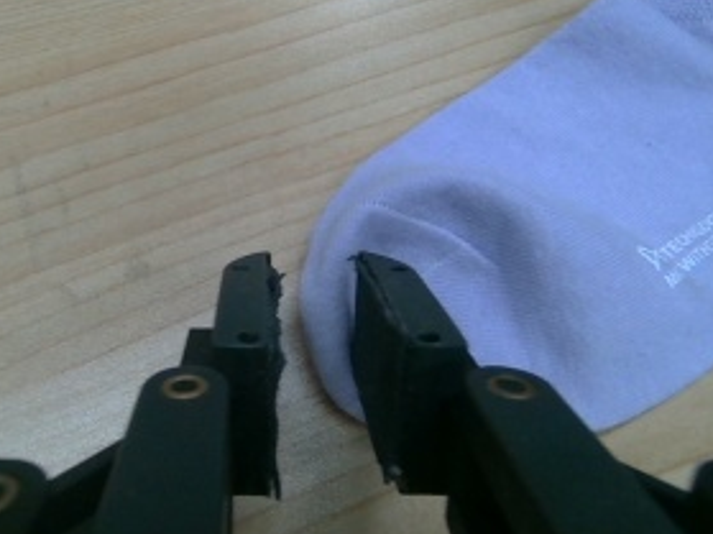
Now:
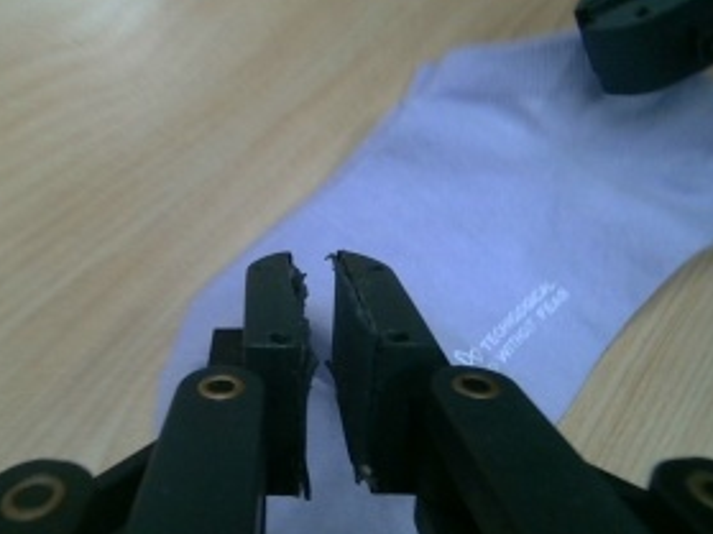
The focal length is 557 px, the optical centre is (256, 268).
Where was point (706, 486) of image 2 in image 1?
on the gripper
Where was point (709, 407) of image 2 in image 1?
out of view
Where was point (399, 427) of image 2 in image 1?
on the gripper
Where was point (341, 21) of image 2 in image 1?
out of view
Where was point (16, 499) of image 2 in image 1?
on the gripper
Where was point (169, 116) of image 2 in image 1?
out of view
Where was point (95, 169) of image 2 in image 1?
out of view
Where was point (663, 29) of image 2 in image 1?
out of view
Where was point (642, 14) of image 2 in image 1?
out of view
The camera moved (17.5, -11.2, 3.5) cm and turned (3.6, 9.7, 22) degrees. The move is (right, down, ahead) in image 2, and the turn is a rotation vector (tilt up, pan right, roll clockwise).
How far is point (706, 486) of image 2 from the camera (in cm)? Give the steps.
Same point in image 1: it moves with the camera, so can't triangulate
Estimated depth ≈ 5.1 cm
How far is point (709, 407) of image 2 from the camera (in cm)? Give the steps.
Same point in image 1: out of view, so can't triangulate
Estimated depth ≈ 13.6 cm
